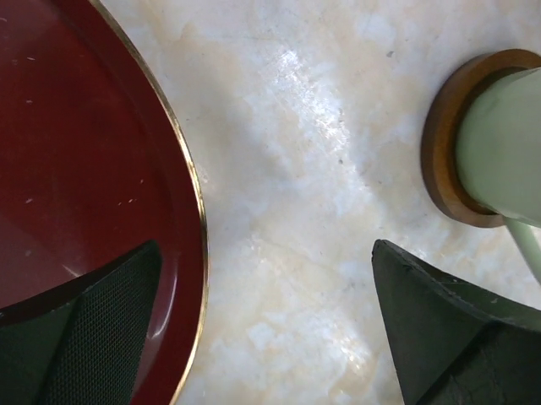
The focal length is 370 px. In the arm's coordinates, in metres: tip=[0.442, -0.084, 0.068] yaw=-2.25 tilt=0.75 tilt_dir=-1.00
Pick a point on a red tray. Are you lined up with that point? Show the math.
Red tray: pixel (50, 179)
Going straight down, the gripper lands at: (242, 225)
Error right in the picture ≈ -0.085 m
Error up in the picture ≈ 0.028 m
Picture right, in the arm's axes = (cos(yaw), sin(yaw)) = (cos(-2.25), sin(-2.25)) = (-0.628, -0.778)
Picture up, in the arm's axes = (-sin(yaw), cos(yaw)) = (0.778, -0.628)
Move = error right × picture right + error up × picture up = -0.085 × (-0.628, -0.778) + 0.028 × (0.778, -0.628) = (0.075, 0.049) m
Goal = tip + move = (0.442, -0.084) + (0.075, 0.049) = (0.517, -0.035) m
Distance to move = √(0.075² + 0.049²) = 0.090 m
Lined up (within 0.02 m)? 0.090 ≥ 0.02, so no
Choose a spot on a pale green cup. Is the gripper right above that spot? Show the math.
Pale green cup: pixel (538, 137)
Going straight down, the gripper lands at: (242, 225)
Error right in the picture ≈ 0.127 m
Error up in the picture ≈ 0.046 m
Picture right, in the arm's axes = (cos(yaw), sin(yaw)) = (cos(-2.25), sin(-2.25)) = (-0.628, -0.778)
Picture up, in the arm's axes = (-sin(yaw), cos(yaw)) = (0.778, -0.628)
Move = error right × picture right + error up × picture up = 0.127 × (-0.628, -0.778) + 0.046 × (0.778, -0.628) = (-0.044, -0.128) m
Goal = tip + move = (0.442, -0.084) + (-0.044, -0.128) = (0.398, -0.212) m
Distance to move = √((-0.044)² + (-0.128)²) = 0.135 m
Lined up (within 0.02 m)? 0.135 ≥ 0.02, so no
